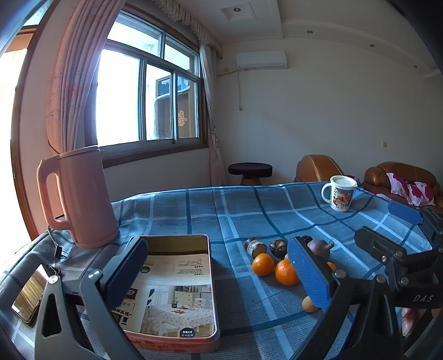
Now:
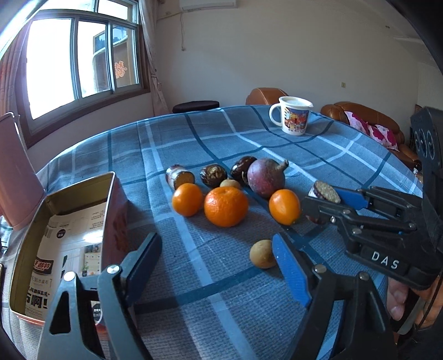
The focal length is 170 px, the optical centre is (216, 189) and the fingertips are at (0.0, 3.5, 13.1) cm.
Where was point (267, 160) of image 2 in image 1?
[319, 241]
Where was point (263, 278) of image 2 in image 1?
[308, 318]
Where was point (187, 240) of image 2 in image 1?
[261, 292]
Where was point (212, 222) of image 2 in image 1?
[279, 281]
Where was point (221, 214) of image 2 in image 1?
[287, 277]
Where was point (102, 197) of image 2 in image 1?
[188, 250]
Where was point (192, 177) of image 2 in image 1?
[265, 248]
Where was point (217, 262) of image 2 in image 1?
[280, 306]
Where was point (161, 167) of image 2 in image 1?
[237, 235]
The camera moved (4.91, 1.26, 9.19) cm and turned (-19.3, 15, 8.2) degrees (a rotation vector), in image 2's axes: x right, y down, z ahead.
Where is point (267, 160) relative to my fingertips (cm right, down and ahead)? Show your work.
In image 1: (319, 241)
Lens distortion: too large to triangulate
Depth ≈ 20.1 cm
Right of the camera ≈ 6.2 cm
Down from the camera ≈ -3.5 cm
From the fingertips = (right, down, depth) - fingertips = (6.2, -3.5, 20.1) - (0.0, 3.5, 13.1) = (6.2, -7.0, 7.0) cm
Would the fingertips close on that exact spot? no
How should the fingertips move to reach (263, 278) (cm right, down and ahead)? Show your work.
In image 1: (308, 318)
Lens distortion: too large to triangulate
Depth ≈ 13.0 cm
Right of the camera ≈ 4.1 cm
Down from the camera ≈ 7.8 cm
From the fingertips = (right, down, depth) - fingertips = (4.1, 7.8, 13.0) - (0.0, 3.5, 13.1) = (4.1, 4.3, -0.1) cm
Would the fingertips close on that exact spot? no
